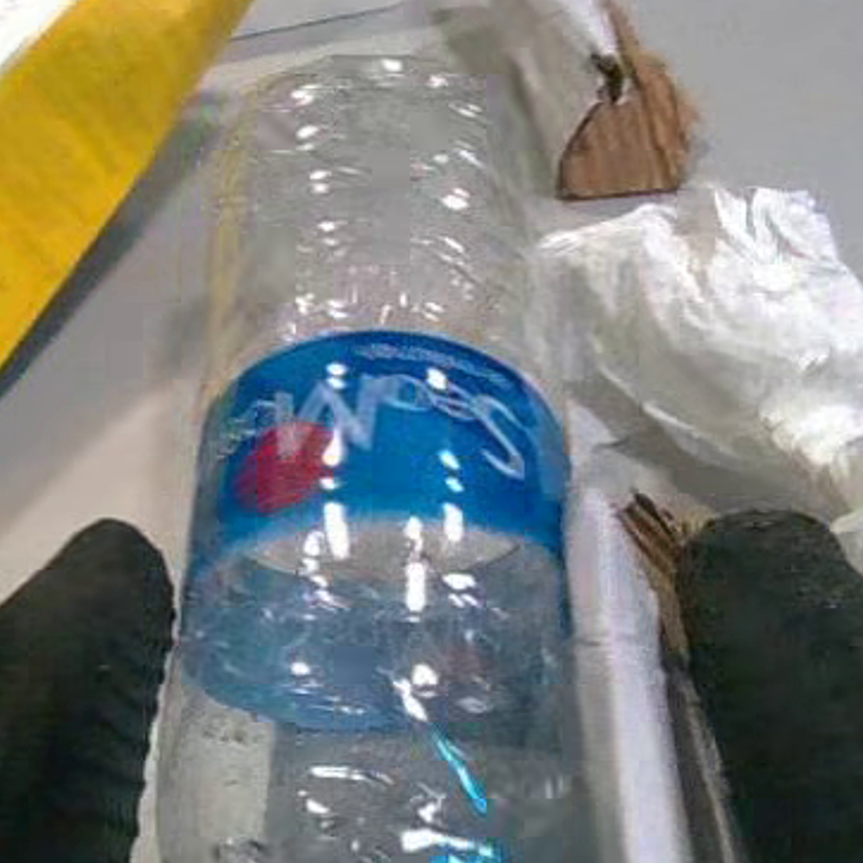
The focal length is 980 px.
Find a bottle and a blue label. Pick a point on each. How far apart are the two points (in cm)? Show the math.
Bottle: pixel (377, 828), depth: about 8.1 cm
Blue label: pixel (377, 423), depth: about 9.6 cm
Difference in the image plane: about 3.5 cm
Depth difference = 9.6 - 8.1 = 1.5 cm
Straight-line distance = sqrt(difference in the image plane^2 + depth difference^2) = sqrt(3.5^2 + 1.5^2) = 3.8 cm
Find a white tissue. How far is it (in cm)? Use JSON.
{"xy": [728, 315], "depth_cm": 13.2}
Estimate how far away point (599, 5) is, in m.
0.198
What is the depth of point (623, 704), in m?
0.078
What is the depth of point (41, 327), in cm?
19.4
